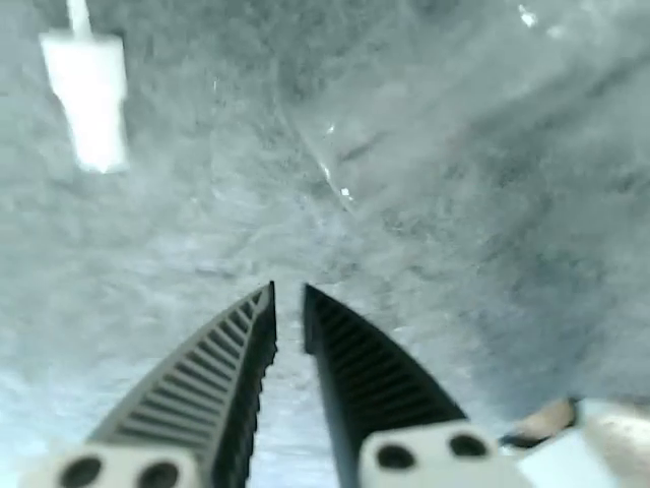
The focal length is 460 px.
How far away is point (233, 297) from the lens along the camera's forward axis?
187 millimetres

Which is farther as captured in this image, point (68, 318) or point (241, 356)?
point (68, 318)

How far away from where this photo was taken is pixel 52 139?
14.6cm

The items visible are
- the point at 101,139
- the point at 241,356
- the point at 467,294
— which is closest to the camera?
the point at 241,356

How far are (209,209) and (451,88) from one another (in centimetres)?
9.1

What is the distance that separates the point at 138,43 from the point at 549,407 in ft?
0.82

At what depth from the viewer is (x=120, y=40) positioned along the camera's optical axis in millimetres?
132

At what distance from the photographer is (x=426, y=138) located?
0.16 metres

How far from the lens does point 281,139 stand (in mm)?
152

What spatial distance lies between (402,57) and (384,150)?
0.099 ft

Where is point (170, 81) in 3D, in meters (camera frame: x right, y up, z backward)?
(-0.044, 0.048, -0.139)

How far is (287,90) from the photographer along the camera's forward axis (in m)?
0.14

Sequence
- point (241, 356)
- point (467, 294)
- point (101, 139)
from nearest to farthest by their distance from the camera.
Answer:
1. point (241, 356)
2. point (101, 139)
3. point (467, 294)

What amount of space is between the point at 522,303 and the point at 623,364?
80mm

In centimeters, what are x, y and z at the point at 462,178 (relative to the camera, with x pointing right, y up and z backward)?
(5.3, 2.3, -16.8)

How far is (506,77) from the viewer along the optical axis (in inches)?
5.89

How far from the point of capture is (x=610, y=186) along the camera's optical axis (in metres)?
0.18

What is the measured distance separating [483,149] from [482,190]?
0.02 m

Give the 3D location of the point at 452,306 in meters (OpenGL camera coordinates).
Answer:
(0.060, -0.029, -0.202)

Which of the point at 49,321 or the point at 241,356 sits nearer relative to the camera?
the point at 241,356

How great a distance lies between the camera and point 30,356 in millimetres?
193

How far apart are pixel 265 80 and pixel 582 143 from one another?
0.376ft
